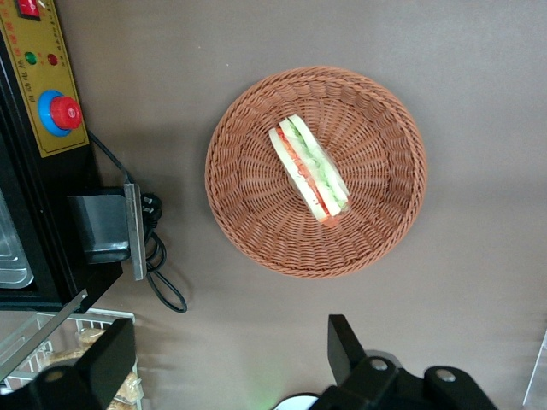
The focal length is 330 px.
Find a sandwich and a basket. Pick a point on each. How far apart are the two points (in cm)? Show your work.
Sandwich: at (310, 167), depth ≈ 39.3 cm
Basket: at (384, 171), depth ≈ 47.0 cm
Difference in the image plane ≈ 11.3 cm
Depth difference = 47.0 - 39.3 = 7.7 cm
Straight-line distance = √(difference in the image plane² + depth difference²) = √(11.3² + 7.7²) = 13.7 cm
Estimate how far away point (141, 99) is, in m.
0.48
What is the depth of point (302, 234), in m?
0.52
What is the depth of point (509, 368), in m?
0.59
